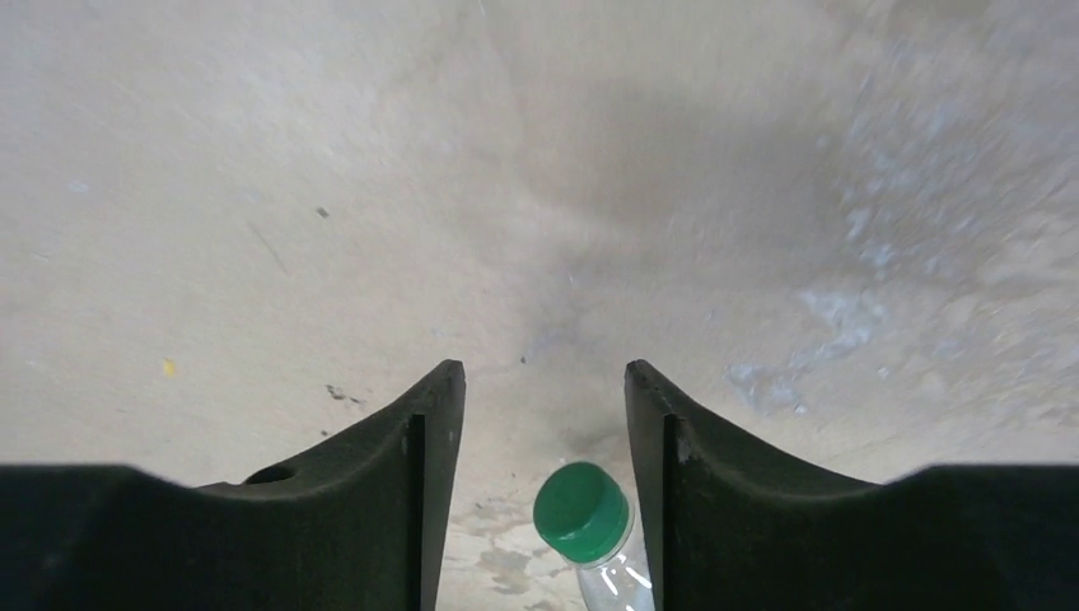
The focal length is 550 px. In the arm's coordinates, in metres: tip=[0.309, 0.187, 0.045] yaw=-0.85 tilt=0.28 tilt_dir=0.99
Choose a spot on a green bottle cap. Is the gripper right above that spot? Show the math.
Green bottle cap: at (582, 508)
Going straight down, the gripper lands at: (553, 298)
Error right in the image: about 0.012 m
Error up in the image: about -0.062 m
Image right, in the arm's axes = (cos(yaw), sin(yaw)) = (cos(-0.85), sin(-0.85)) = (0.660, -0.751)
Image up, in the arm's axes = (-sin(yaw), cos(yaw)) = (0.751, 0.660)
Move = error right * image right + error up * image up = 0.012 * (0.660, -0.751) + (-0.062) * (0.751, 0.660) = (-0.039, -0.050) m
Target = tip + move = (0.309, 0.187) + (-0.039, -0.050) = (0.270, 0.137) m
Distance to move = sqrt((-0.039)^2 + (-0.050)^2) = 0.063 m
Lined up (within 0.02 m)? 0.063 >= 0.02, so no
